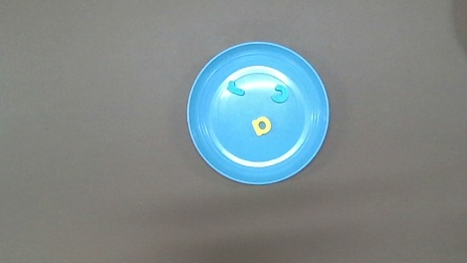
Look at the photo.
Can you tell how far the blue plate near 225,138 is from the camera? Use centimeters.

Maybe 56.1 centimeters.

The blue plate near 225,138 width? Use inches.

The blue plate near 225,138: about 7.9 inches.

